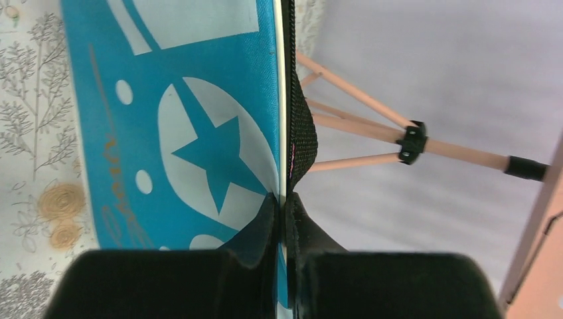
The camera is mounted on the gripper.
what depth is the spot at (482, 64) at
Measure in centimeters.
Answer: 53.4
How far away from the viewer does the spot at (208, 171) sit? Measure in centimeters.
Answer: 18.0
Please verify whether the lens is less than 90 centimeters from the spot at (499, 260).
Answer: yes
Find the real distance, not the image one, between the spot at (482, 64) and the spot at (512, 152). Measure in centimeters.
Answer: 17.2
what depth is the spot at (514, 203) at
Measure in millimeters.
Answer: 519
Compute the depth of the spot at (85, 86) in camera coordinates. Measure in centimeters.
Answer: 25.4
